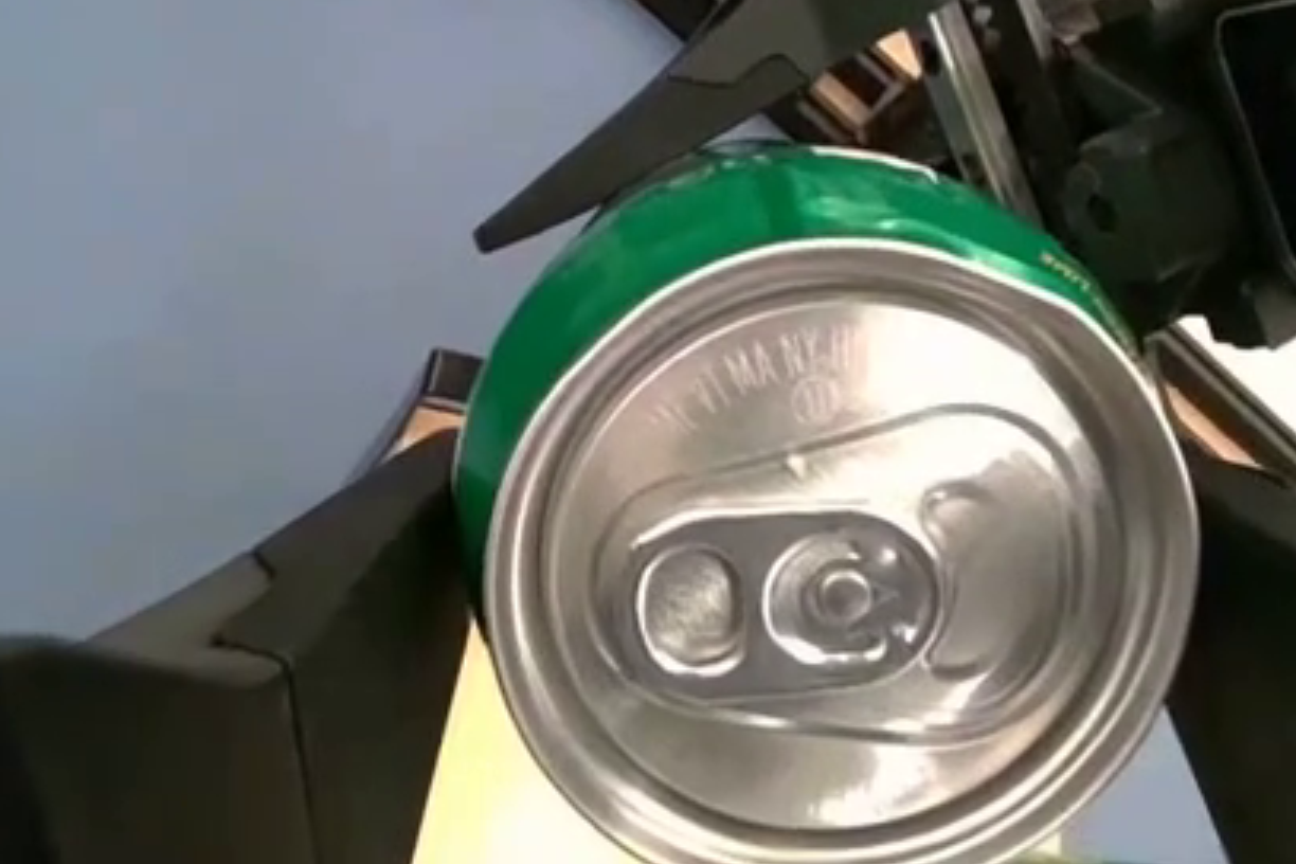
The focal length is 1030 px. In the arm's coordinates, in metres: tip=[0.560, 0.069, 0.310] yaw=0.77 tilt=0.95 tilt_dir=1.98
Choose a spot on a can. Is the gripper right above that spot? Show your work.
Can: at (827, 506)
Spot straight below the gripper: (804, 476)
Error right in the picture ≈ -0.010 m (as if seen from straight overhead; perspective puts the point's pixel right of the landing spot)
Error up in the picture ≈ -0.010 m
Picture right, in the arm's axes = (cos(yaw), sin(yaw)) = (cos(0.77), sin(0.77)) = (0.718, 0.696)
Picture up, in the arm's axes = (-sin(yaw), cos(yaw)) = (-0.696, 0.718)
Move = error right * picture right + error up * picture up = -0.010 * (0.718, 0.696) + (-0.010) * (-0.696, 0.718) = (0.000, -0.014) m
Target = tip + move = (0.560, 0.069) + (0.000, -0.014) = (0.560, 0.055) m
Distance to move = sqrt(0.000^2 + (-0.014)^2) = 0.014 m
Lined up (within 0.02 m)? 0.014 < 0.02, so yes
